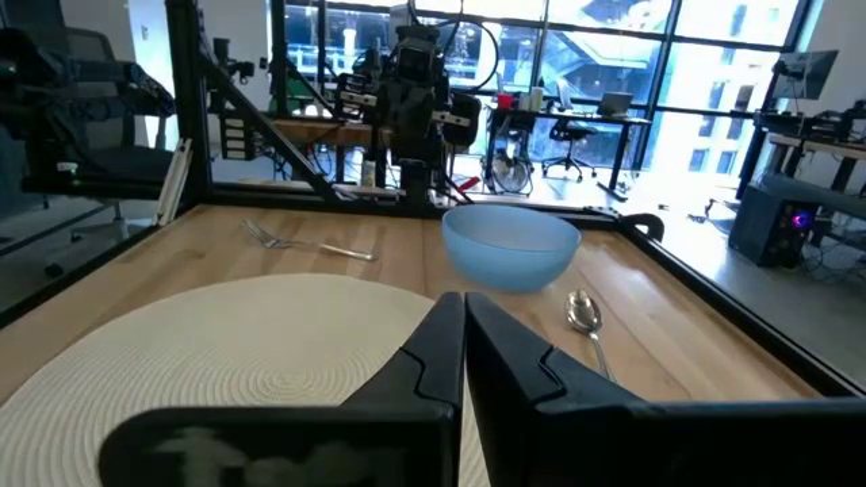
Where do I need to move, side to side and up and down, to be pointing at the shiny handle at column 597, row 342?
The end effector points straight at the shiny handle at column 597, row 342 after shifting 15.5 centimeters to the right and 19.2 centimeters down.
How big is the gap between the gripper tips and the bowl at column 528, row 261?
Distance from the claw tips to the bowl is estimated at 38.9 centimeters.
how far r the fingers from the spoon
Right now, the spoon is 39.2 centimeters from the gripper tips.
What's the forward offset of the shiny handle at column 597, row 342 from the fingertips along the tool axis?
The remaining forward travel before the fingers are even with the shiny handle at column 597, row 342 is 27.8 centimeters.
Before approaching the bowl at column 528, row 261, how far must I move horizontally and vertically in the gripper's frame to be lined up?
The alignment correction needed for the bowl at column 528, row 261 in gripper coordinates is 9.7 centimeters to the right and 13.6 centimeters down.
